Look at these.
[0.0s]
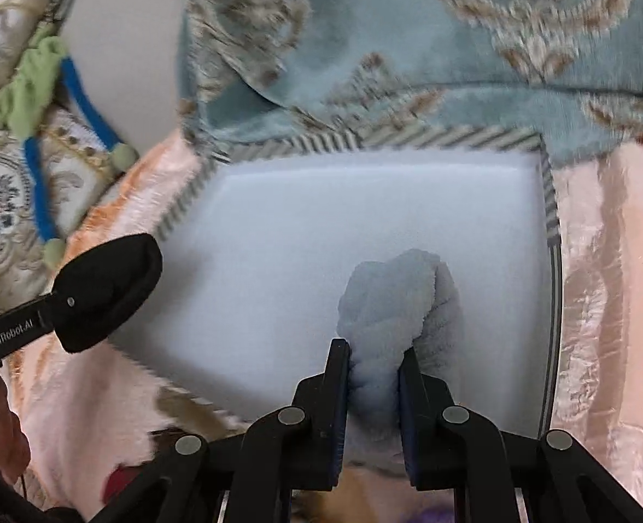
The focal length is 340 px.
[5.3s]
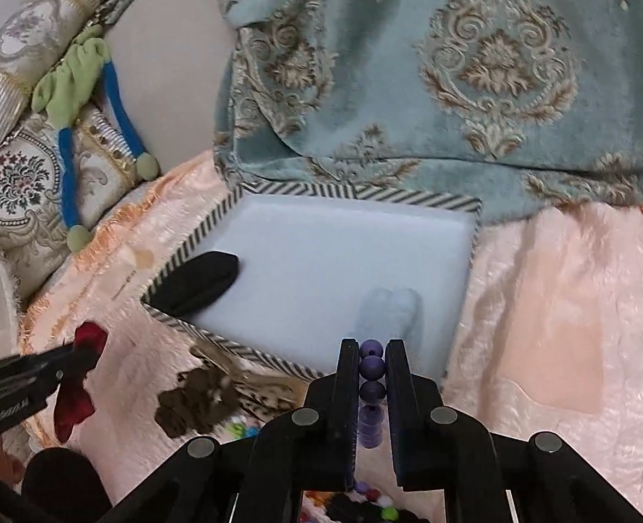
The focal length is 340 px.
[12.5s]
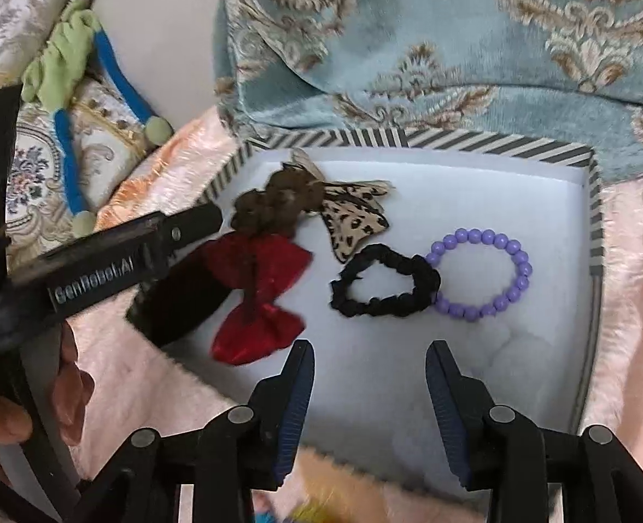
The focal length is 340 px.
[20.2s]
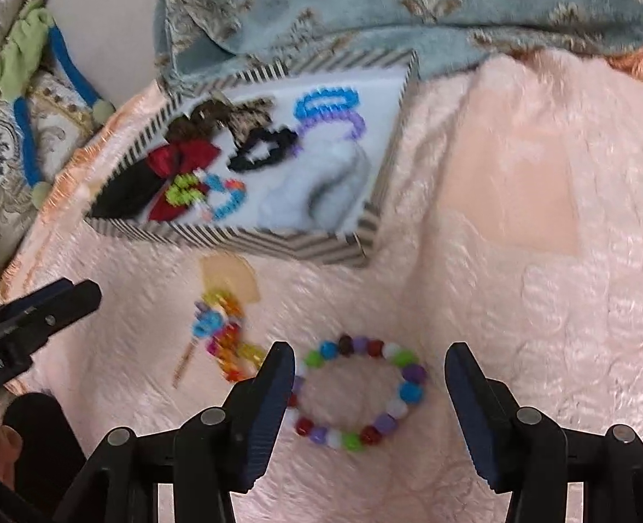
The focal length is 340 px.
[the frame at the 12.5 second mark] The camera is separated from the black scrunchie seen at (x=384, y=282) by 21.5 centimetres.
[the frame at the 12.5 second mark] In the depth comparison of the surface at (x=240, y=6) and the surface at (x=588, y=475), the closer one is the surface at (x=588, y=475).
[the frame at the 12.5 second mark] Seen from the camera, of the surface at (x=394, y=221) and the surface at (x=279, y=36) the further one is the surface at (x=279, y=36).
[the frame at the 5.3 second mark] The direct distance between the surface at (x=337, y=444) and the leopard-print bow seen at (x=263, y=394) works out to 19.2 centimetres.
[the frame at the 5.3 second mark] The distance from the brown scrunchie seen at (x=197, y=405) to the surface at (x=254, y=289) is 14.4 centimetres.
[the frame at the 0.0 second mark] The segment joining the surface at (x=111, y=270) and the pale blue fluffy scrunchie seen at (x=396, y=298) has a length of 19.2 centimetres.
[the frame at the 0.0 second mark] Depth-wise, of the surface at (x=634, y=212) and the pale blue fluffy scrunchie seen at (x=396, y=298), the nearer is the pale blue fluffy scrunchie seen at (x=396, y=298).
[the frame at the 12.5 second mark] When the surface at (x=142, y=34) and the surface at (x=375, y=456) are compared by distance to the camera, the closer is the surface at (x=375, y=456).
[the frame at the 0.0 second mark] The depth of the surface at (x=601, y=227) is 16.2 centimetres.
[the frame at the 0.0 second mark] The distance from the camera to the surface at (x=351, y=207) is 26.0 centimetres.
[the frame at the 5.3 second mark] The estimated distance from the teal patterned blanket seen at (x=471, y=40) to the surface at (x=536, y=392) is 39.6 centimetres.
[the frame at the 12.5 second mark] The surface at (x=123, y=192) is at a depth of 49.8 centimetres.
